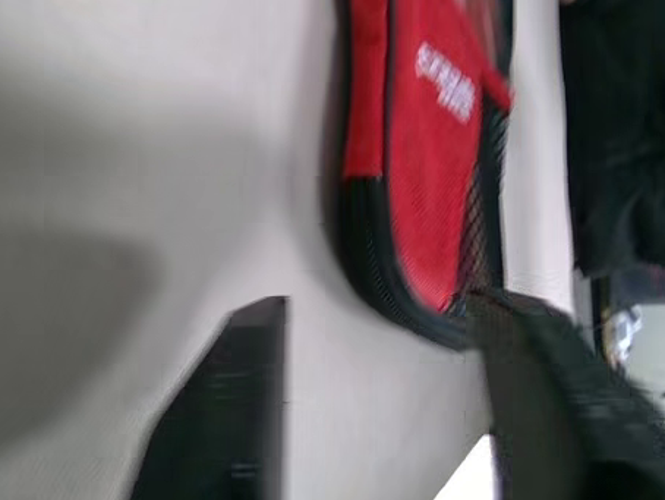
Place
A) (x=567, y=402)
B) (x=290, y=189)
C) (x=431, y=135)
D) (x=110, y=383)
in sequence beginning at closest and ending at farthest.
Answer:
(x=567, y=402)
(x=110, y=383)
(x=290, y=189)
(x=431, y=135)

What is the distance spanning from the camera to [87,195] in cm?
9.1

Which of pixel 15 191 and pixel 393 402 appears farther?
pixel 393 402

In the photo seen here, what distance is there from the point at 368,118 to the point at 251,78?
1.58 inches

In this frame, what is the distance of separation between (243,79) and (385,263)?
64mm

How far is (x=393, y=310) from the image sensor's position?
176mm

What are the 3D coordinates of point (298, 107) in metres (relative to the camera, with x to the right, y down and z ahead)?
(-0.009, -0.036, 0.147)

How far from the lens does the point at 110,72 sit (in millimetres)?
95

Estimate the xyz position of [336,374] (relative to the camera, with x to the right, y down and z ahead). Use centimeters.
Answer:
(0.1, 3.5, 16.0)

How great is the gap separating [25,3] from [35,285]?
1.61 inches

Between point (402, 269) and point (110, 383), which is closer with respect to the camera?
point (110, 383)

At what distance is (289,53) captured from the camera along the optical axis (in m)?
0.145

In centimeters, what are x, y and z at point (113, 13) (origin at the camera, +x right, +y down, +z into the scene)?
(-3.7, -4.0, 9.5)

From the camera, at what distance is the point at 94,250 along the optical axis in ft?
0.300

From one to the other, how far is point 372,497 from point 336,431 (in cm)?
3.4

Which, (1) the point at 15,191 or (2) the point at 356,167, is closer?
(1) the point at 15,191

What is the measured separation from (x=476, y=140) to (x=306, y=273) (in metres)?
0.120

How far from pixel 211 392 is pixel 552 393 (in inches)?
1.76

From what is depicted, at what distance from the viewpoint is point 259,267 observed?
13.2 centimetres

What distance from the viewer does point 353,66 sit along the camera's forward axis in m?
0.166

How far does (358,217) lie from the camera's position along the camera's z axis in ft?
0.527

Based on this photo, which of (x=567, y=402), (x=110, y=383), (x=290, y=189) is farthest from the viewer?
(x=290, y=189)

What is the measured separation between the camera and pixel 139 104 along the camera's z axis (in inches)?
3.95
